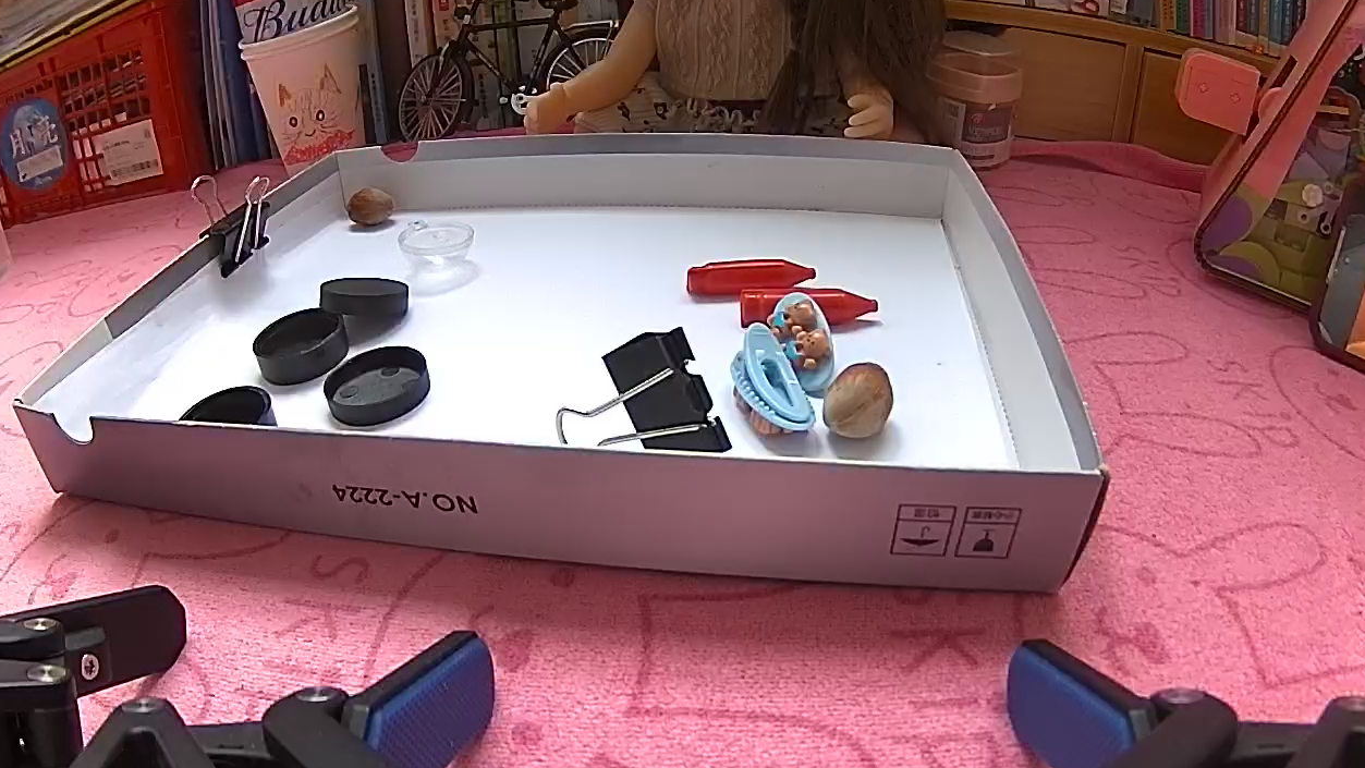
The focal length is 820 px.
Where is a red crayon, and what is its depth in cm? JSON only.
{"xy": [727, 277], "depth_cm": 28.4}
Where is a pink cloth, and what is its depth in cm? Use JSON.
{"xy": [1302, 537], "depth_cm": 19.3}
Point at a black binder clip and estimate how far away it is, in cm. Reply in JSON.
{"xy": [667, 400], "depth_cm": 19.8}
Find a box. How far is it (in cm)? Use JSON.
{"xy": [982, 488], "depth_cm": 15.9}
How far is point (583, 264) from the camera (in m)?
0.31
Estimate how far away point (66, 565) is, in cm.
16.9
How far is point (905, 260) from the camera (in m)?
0.32
